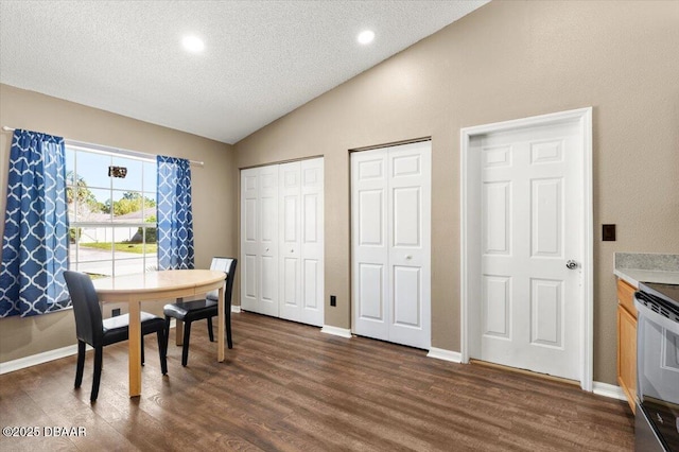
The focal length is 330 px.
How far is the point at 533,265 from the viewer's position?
8.88 ft

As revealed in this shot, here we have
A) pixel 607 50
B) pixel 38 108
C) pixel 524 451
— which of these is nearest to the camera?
pixel 524 451

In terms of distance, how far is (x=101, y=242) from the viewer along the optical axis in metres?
3.49

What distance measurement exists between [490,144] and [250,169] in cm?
307

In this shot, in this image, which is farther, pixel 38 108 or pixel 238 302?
pixel 238 302

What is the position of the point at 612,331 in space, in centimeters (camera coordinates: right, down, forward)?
(194, 75, 236)

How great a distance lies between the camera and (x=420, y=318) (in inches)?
127

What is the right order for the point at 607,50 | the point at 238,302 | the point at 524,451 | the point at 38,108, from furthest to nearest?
1. the point at 238,302
2. the point at 38,108
3. the point at 607,50
4. the point at 524,451

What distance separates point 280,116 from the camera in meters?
4.16

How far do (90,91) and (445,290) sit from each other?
3737 mm

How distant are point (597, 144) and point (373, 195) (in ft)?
6.18

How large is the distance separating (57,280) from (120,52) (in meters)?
2.10

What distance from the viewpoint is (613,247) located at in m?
2.36

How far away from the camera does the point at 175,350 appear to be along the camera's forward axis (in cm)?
322

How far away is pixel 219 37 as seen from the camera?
271 cm

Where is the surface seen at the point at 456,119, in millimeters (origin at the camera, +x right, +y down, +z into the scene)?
(1038, -944, 2939)

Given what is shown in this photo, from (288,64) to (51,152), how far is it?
2.30 meters

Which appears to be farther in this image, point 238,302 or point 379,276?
point 238,302

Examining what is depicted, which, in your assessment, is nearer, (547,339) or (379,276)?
(547,339)

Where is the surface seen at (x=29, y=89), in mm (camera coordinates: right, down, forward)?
(-2715, -1193, 2906)

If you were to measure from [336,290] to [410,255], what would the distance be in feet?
3.10

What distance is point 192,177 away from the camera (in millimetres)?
4262

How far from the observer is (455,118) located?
2.94 metres
